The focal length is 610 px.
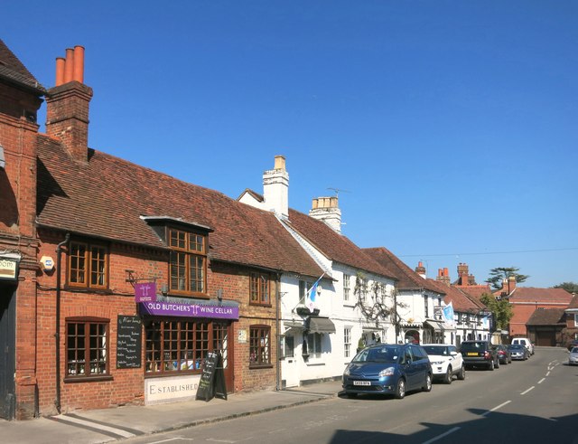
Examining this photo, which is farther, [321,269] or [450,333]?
[450,333]

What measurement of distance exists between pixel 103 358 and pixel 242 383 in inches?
239

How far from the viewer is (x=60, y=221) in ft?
47.2

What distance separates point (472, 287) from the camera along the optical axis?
249ft

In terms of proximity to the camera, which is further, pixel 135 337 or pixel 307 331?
pixel 307 331

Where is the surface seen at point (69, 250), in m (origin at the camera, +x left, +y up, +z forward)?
(5.29, -0.67, 14.59)

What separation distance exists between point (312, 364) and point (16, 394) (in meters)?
14.0

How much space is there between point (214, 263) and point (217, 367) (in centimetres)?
322

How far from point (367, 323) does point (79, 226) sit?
20018 millimetres

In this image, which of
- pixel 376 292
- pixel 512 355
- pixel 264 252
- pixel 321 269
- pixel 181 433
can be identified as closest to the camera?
pixel 181 433

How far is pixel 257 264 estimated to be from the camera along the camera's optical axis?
21109mm

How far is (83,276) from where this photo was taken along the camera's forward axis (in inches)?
588

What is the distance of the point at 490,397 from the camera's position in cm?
1909

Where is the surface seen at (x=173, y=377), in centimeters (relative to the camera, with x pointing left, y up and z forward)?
(327, -442, 1723)

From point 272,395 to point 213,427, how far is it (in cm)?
654

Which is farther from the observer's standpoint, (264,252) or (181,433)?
(264,252)

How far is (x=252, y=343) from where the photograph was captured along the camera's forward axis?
2098 cm

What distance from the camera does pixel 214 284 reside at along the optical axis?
19.1m

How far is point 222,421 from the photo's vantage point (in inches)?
579

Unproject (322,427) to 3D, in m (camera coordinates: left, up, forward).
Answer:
(-0.74, -4.45, 13.17)

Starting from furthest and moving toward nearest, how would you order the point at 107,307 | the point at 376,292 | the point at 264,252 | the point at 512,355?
the point at 512,355 > the point at 376,292 > the point at 264,252 > the point at 107,307

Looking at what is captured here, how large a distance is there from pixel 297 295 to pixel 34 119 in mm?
13063

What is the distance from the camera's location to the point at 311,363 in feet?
81.9
